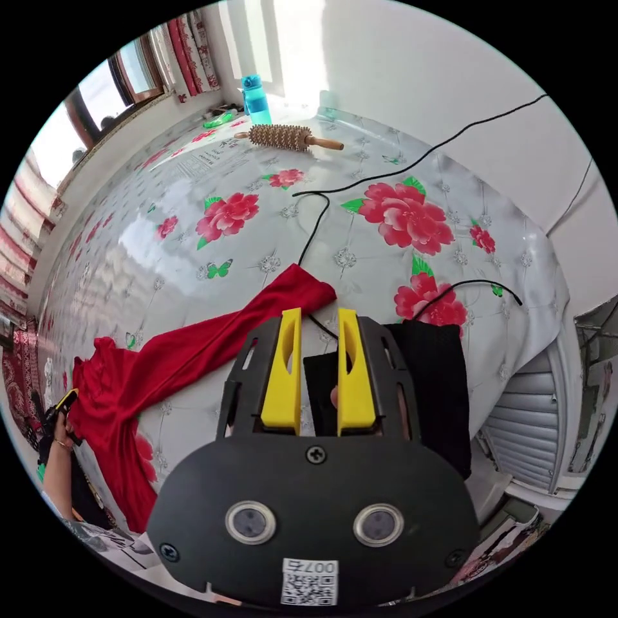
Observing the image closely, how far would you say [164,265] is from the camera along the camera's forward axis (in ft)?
1.383

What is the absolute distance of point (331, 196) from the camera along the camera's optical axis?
0.433 metres

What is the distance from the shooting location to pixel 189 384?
332 millimetres

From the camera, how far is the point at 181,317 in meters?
0.377

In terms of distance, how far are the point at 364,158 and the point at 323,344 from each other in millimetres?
652

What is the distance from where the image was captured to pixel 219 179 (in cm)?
50.3

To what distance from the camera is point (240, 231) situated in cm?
42.6

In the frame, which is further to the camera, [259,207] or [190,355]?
[259,207]

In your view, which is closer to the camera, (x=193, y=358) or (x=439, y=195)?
(x=193, y=358)

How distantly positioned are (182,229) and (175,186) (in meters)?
0.348

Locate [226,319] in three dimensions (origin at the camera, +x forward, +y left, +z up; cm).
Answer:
(36.2, 17.1, -0.9)

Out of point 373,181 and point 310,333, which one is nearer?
point 310,333

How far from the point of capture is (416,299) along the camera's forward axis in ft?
1.139

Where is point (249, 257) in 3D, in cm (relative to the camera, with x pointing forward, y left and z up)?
(40.4, 13.8, 13.8)

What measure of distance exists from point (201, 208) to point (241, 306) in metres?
0.402

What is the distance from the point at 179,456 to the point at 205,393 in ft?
0.655

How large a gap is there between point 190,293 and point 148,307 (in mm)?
159

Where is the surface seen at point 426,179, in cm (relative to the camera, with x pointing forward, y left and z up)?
(44.1, -41.8, 47.5)

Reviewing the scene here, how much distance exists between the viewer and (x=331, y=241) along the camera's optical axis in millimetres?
395

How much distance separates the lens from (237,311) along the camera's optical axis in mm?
367

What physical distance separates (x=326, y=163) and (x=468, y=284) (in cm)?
57.1
